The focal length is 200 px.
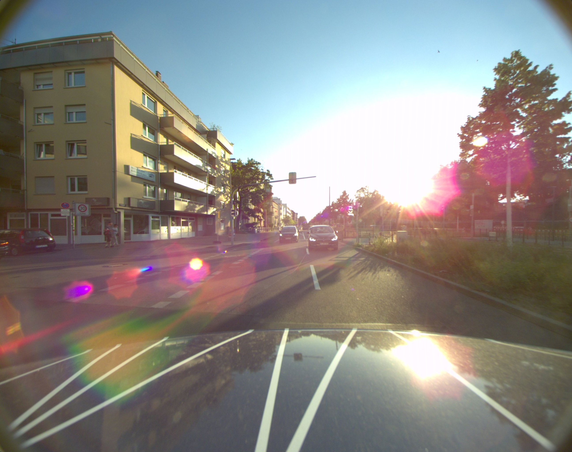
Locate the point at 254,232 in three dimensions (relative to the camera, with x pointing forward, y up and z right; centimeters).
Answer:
(4217, -81, -682)

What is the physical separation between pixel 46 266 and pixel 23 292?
4860 millimetres

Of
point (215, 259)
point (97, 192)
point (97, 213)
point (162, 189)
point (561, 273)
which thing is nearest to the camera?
point (561, 273)

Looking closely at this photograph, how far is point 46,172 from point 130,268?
1592cm

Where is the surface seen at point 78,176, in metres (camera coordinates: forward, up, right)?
(15.68, 4.08, -16.29)

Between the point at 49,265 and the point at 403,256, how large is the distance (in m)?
16.3

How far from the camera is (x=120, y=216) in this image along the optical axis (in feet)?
52.7

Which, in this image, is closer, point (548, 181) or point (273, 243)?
point (273, 243)

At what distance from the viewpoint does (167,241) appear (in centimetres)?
1955

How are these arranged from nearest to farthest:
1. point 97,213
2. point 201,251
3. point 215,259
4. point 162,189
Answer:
point 215,259 < point 201,251 < point 97,213 < point 162,189

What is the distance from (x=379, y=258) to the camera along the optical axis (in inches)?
355

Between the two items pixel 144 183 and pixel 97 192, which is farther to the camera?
pixel 144 183

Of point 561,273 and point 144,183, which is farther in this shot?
point 144,183

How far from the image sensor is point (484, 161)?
6.54 metres

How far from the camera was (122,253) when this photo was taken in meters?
12.7

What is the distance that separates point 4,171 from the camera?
15511 mm

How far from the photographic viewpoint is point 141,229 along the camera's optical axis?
67.1 ft

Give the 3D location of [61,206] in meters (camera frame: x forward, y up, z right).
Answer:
(13.18, 1.43, -14.82)

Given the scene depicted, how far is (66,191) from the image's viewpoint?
15.8 m

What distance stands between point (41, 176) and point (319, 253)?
892 inches

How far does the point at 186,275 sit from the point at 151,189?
1962cm

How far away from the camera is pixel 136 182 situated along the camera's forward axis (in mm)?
17223

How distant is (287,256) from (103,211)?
1559cm
